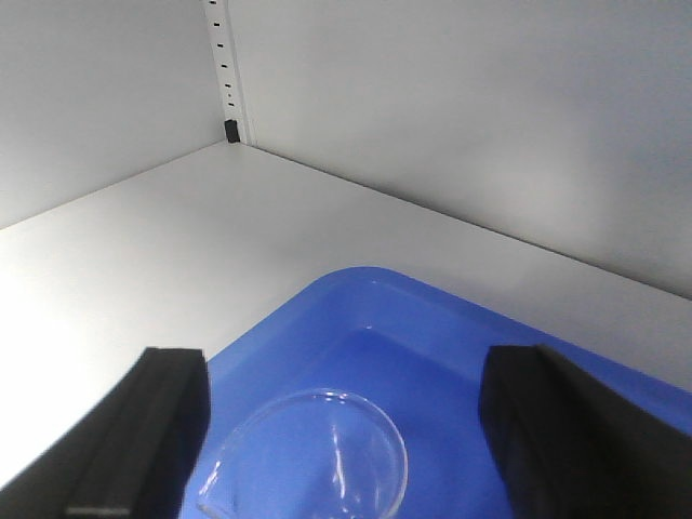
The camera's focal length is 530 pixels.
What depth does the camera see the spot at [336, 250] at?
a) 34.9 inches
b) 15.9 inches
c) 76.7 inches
b
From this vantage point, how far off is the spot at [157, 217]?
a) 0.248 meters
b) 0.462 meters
b
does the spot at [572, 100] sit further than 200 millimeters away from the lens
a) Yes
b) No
a
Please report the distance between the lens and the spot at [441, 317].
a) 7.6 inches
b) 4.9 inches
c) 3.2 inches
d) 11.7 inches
d
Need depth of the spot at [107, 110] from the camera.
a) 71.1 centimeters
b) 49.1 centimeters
b
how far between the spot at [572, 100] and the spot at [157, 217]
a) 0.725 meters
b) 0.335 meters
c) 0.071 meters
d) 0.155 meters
b
